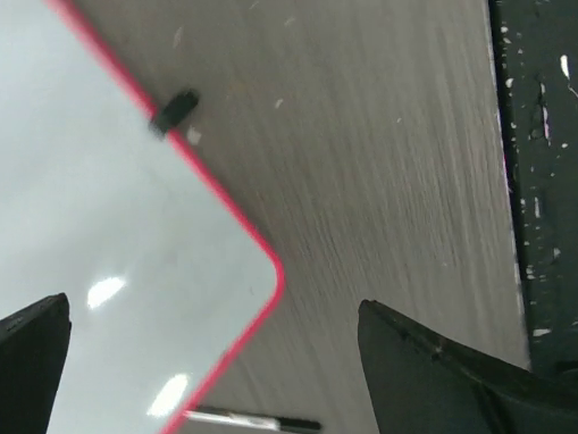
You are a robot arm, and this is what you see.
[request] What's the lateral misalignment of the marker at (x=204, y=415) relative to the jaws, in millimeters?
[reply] 12 mm left
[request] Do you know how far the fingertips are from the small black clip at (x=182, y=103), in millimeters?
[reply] approximately 190 mm
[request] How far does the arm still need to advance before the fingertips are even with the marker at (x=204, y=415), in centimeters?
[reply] approximately 10.1 cm
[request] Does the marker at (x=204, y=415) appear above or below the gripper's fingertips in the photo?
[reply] below
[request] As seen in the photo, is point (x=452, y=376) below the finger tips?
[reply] yes
